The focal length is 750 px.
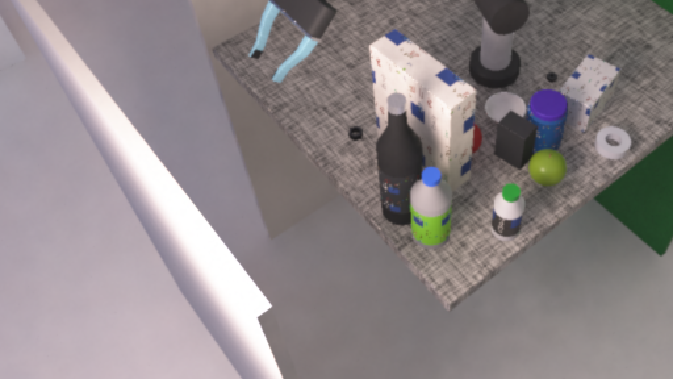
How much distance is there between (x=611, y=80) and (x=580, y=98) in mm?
81

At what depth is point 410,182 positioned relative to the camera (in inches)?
48.95

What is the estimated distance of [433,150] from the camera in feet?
4.30

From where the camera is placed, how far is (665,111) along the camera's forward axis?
56.45 inches

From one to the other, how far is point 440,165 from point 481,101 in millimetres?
246

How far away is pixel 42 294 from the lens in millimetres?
2295

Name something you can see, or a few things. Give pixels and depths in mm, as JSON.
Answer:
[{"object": "bottle", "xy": [508, 213], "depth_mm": 1239}, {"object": "box", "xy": [515, 140], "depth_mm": 1332}]

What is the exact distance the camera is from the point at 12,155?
2601 millimetres

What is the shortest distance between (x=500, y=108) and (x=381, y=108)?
26.3cm

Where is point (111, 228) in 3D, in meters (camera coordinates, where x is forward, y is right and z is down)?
(2.399, -0.679, 0.115)

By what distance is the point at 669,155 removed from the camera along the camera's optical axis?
1.85 metres

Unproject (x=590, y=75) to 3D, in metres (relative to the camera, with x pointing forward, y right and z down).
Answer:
(1.405, 0.497, -0.221)

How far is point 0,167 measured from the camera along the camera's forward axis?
2.58m

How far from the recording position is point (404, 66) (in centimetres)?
123.0

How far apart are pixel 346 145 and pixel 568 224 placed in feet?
3.45

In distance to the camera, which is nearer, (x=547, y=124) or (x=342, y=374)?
(x=547, y=124)
